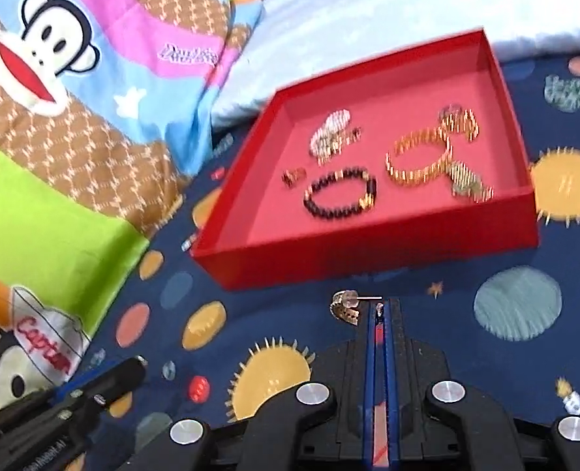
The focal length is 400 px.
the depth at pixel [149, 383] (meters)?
0.311
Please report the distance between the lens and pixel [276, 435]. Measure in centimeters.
6.9
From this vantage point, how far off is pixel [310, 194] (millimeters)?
354
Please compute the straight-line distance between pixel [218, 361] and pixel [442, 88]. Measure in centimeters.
32.6
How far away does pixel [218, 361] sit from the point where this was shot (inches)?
11.4
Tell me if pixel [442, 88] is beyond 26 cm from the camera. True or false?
true
